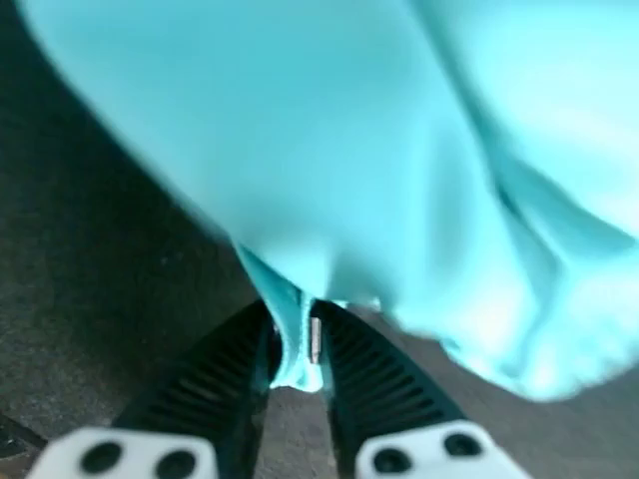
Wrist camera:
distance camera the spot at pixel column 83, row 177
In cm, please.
15.3 cm
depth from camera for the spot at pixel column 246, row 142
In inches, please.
5.4 in
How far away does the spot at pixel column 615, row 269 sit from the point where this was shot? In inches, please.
5.7 in
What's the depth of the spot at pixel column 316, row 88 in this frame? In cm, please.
13.0 cm
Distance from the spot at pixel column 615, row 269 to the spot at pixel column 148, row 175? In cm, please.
15.4 cm
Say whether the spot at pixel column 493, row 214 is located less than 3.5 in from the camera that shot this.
nope
